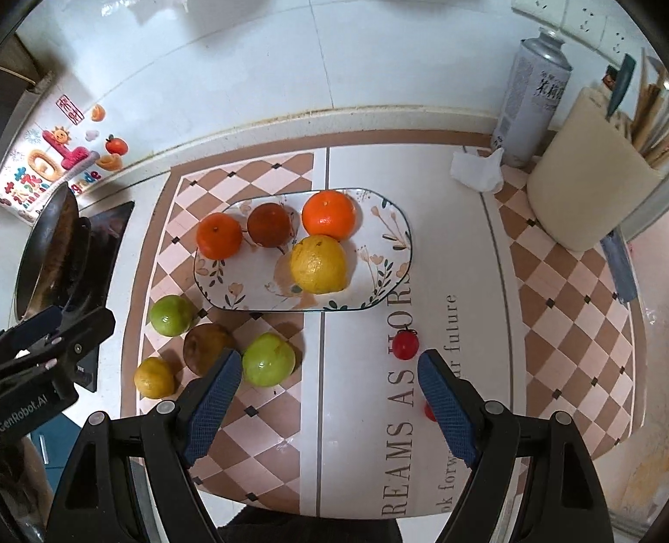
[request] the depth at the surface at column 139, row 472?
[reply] around 24.7 cm
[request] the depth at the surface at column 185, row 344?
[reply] around 26.5 cm
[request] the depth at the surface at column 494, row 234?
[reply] around 31.8 cm
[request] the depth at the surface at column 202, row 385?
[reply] around 7.8 cm
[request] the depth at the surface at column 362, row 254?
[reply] around 32.5 cm
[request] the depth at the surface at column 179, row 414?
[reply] around 6.3 cm
